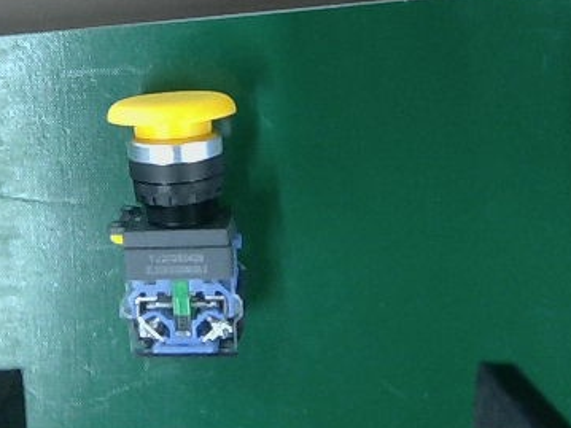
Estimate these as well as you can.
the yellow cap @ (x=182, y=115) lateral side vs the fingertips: left
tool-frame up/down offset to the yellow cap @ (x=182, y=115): up 53 mm
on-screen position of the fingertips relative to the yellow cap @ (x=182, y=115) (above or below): below
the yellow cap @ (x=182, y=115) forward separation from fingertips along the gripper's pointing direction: 65 mm
